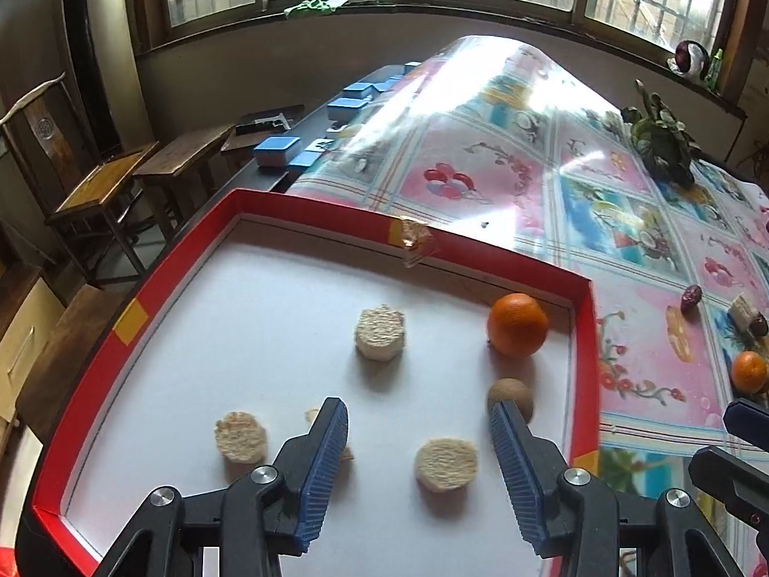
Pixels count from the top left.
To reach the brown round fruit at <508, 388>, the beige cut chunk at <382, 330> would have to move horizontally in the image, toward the right.
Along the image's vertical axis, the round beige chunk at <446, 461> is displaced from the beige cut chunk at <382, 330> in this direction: down.
